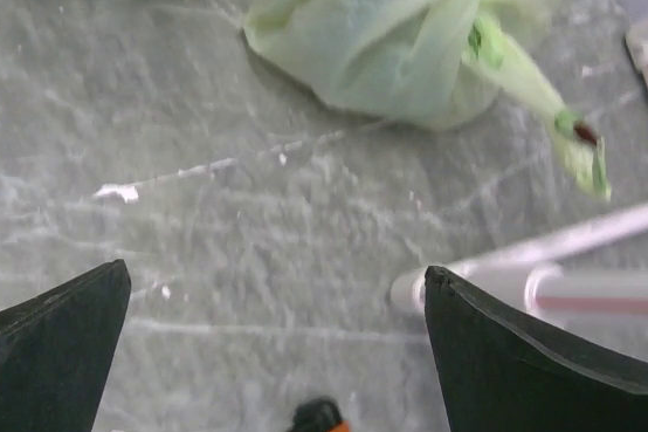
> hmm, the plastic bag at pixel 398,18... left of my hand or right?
Measured against the claw, the plastic bag at pixel 398,18 lies right.
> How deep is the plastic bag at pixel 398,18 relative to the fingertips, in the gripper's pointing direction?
In the gripper's forward direction, the gap from the tips to the plastic bag at pixel 398,18 measures 245 mm.
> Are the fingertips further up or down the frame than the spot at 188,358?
The fingertips are further up in the frame.
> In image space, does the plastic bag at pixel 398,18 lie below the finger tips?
No.
